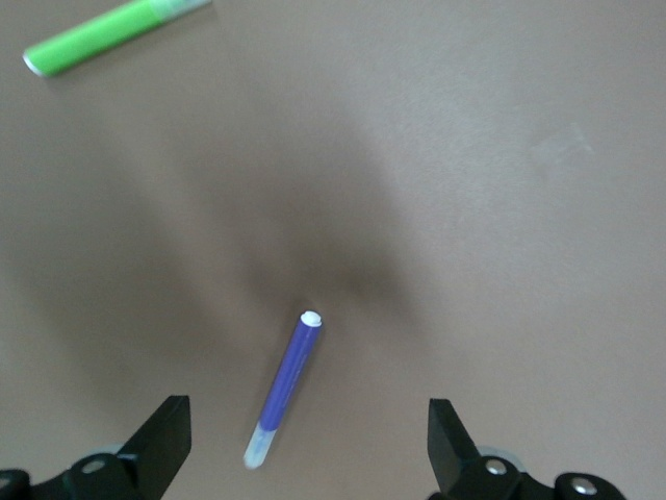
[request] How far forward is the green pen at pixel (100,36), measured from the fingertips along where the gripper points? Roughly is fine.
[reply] Estimated 11 centimetres.
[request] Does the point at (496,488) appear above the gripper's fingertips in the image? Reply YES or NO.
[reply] NO.
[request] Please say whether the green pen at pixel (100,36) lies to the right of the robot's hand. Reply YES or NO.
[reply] NO
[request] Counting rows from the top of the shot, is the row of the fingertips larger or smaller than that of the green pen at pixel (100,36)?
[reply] The row number is larger for the fingertips.
